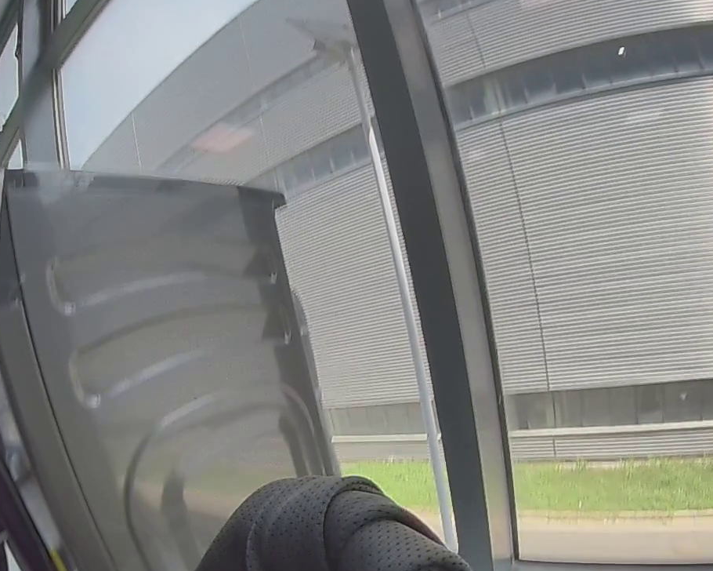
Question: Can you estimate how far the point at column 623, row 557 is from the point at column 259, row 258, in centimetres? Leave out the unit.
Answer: 85.6

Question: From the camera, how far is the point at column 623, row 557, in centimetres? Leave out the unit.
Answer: 58.3

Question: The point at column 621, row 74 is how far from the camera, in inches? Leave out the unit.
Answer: 21.8

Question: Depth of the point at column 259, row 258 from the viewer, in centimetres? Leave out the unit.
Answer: 54.6

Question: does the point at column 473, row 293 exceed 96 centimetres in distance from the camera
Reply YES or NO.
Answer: NO.

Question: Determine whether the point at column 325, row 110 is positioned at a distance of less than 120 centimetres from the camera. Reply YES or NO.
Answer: YES.

